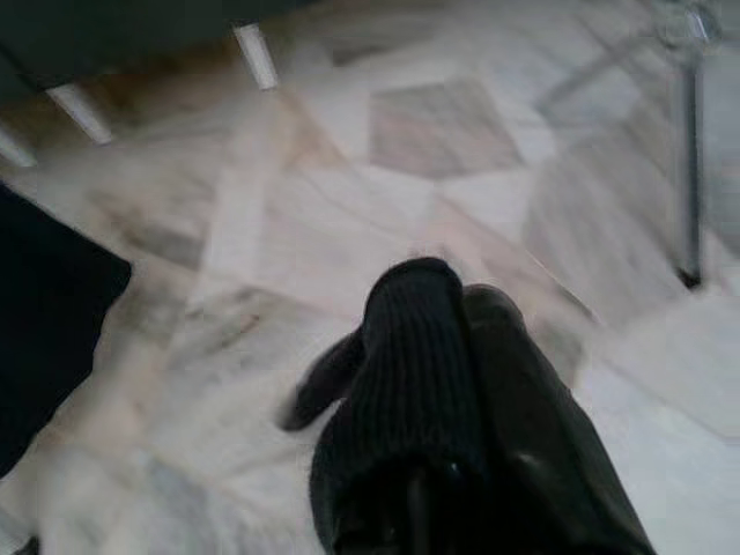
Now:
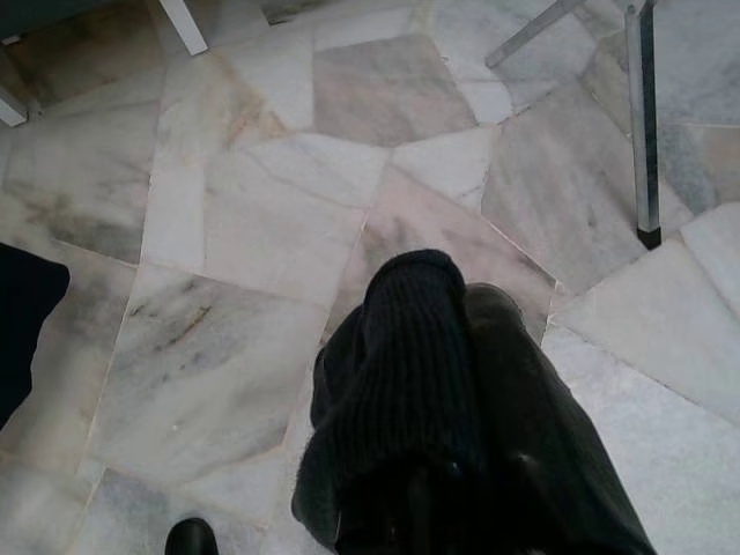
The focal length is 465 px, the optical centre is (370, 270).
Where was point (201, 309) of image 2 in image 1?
[252, 317]
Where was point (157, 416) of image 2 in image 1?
[204, 413]
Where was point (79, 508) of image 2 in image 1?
[126, 492]
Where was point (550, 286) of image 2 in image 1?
[588, 319]
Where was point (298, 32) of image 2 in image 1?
[360, 74]
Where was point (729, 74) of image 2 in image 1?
out of view
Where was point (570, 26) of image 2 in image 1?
[617, 76]
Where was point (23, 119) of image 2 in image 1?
[111, 138]
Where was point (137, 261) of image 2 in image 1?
[198, 269]
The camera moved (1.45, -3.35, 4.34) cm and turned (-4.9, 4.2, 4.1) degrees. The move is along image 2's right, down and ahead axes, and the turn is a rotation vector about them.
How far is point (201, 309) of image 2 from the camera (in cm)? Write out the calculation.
Same point in image 1: (252, 317)
Lens distortion: small
Corrected for the turn = (252, 317) rotated by (4.9, -4.2, -4.1) degrees = (218, 287)
Disparity in y = 287 − 309 = -22 px
Pixels from centre = 287 − 270 = 17 px
Depth = (focal length × move down − pixels from centre × move ahead) / disparity = (465 × (-3.35) − 17 × 4.34) / (-22) = (-1557.75 − 73.78) / (-22) = -1631.53 / (-22) = 74.2 cm
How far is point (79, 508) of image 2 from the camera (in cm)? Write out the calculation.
Same point in image 1: (126, 492)
Lens distortion: small
Corrected for the turn = (126, 492) rotated by (4.9, -4.2, -4.1) degrees = (107, 471)
Disparity in y = 471 − 508 = -37 px
Pixels from centre = 471 − 270 = 201 px
Depth = (focal length × move down − pixels from centre × move ahead) / disparity = (465 × (-3.35) − 201 × 4.34) / (-37) = (-1557.75 − 872.34) / (-37) = -2430.09 / (-37) = 65.7 cm
